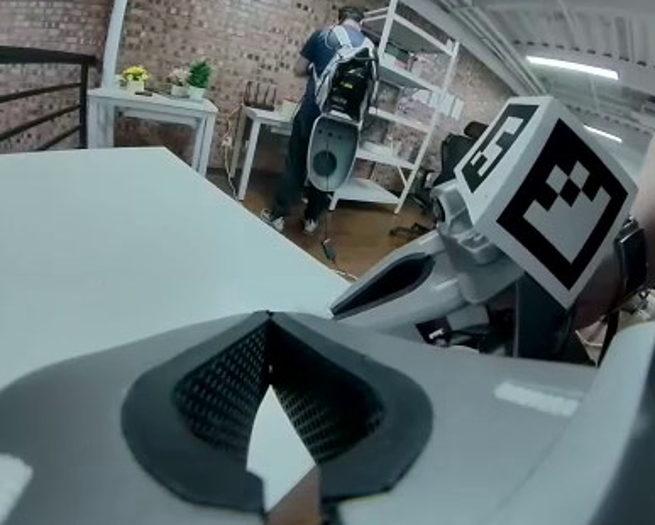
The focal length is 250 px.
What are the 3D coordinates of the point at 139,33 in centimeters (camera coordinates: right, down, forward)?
(-146.9, -179.1, 113.7)

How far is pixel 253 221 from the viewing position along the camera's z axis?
0.354 metres

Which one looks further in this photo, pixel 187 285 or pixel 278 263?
pixel 278 263

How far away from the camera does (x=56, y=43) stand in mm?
802

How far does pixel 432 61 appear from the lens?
2.662 metres

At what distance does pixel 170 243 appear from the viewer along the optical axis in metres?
0.254

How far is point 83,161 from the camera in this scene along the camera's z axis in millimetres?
295

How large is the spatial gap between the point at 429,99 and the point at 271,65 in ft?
7.484

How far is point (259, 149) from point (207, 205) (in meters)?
2.277

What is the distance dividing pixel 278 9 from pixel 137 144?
6.057ft

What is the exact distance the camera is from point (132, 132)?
1.632 meters

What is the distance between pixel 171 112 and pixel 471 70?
168.43 inches

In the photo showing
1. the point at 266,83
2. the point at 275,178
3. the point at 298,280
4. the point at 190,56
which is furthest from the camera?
the point at 275,178

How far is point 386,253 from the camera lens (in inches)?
87.95

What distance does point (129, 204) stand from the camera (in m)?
0.272

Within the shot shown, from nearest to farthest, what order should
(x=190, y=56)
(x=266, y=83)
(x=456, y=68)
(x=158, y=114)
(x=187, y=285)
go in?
1. (x=187, y=285)
2. (x=158, y=114)
3. (x=190, y=56)
4. (x=266, y=83)
5. (x=456, y=68)

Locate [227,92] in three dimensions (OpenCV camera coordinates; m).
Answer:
(-0.870, -1.520, 1.832)

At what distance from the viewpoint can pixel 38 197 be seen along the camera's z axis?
7.70 inches

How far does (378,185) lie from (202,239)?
10.279 ft

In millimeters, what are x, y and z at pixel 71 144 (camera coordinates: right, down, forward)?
(-2216, -901, 1370)

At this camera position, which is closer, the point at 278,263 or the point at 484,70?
the point at 278,263

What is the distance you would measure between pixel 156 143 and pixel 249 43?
1284mm
